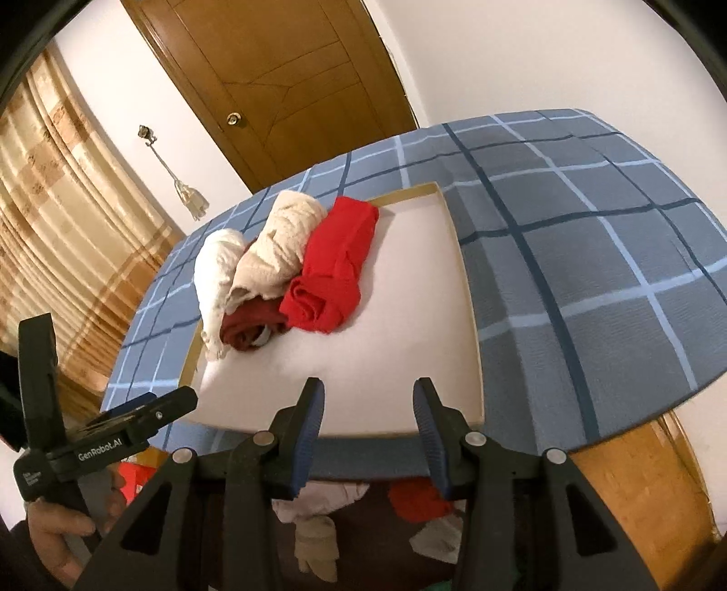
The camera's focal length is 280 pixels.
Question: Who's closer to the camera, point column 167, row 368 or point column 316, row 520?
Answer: Between point column 316, row 520 and point column 167, row 368, the nearer to the camera turns out to be point column 316, row 520.

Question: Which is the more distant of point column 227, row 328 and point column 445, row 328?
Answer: Of point column 227, row 328 and point column 445, row 328, the more remote from the camera is point column 227, row 328.

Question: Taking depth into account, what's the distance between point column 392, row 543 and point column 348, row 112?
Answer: Straight-line distance, point column 392, row 543 to point column 348, row 112: 1436 millimeters.

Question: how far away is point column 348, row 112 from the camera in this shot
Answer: Point column 348, row 112 has a depth from the camera of 1048 millimeters.

